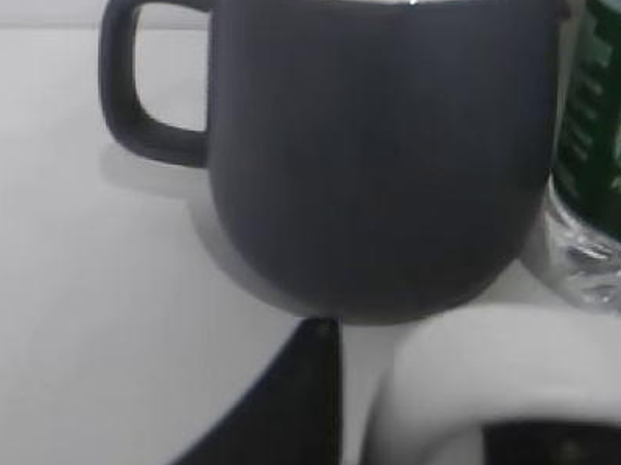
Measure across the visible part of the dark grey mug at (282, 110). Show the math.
Real span ≈ 12.1 cm
Edges: (101, 110), (554, 110)
Span in pixels = 554 - 101 = 453 px
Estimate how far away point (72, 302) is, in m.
0.190
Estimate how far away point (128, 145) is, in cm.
21.4
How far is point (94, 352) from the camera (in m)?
0.177
